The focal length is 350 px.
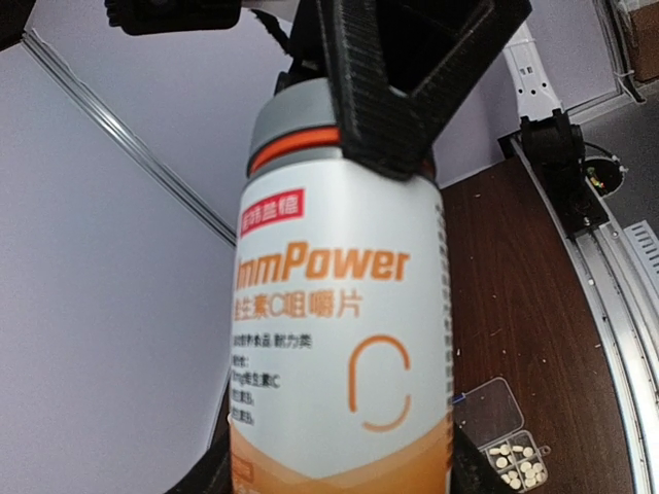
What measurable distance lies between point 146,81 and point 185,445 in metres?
0.79

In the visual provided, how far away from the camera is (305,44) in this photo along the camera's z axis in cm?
12.0

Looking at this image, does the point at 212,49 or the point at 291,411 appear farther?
the point at 212,49

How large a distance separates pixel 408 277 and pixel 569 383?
375 mm

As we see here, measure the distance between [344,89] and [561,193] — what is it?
20.34 inches

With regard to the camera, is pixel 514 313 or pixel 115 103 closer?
pixel 514 313

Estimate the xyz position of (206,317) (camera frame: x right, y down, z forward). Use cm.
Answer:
(-31.5, 14.1, 77.6)

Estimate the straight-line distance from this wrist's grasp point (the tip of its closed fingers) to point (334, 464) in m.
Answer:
0.04

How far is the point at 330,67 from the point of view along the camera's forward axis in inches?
2.85

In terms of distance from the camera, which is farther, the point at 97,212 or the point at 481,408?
the point at 97,212

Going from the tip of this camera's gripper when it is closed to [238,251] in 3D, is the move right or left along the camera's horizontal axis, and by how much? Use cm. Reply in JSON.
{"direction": "left", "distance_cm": 2.4}

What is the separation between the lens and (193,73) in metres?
0.61

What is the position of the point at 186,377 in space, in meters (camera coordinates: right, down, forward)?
(-0.329, 0.258, 0.672)

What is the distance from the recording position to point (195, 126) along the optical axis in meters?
0.71

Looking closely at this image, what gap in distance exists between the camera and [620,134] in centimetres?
44.7

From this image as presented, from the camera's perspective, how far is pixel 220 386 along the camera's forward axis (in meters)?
0.73

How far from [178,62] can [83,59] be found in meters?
0.28

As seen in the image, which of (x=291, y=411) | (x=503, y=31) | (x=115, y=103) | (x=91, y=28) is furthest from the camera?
(x=115, y=103)

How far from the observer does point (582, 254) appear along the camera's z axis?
39.2cm

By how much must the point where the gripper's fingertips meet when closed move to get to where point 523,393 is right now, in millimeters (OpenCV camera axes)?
(213, 104, 249)

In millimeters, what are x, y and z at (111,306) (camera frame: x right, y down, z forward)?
(-458, 97, 593)

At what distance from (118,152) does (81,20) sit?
350 millimetres

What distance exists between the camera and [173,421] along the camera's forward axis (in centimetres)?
60.0

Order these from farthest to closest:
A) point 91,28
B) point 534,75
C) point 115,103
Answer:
point 115,103 > point 91,28 > point 534,75

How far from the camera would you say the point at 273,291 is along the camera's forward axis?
6.3 centimetres

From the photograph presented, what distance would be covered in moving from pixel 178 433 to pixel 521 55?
87.2cm

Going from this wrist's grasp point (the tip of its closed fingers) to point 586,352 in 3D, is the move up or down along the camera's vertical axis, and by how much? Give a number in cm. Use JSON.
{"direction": "down", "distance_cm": 5.6}
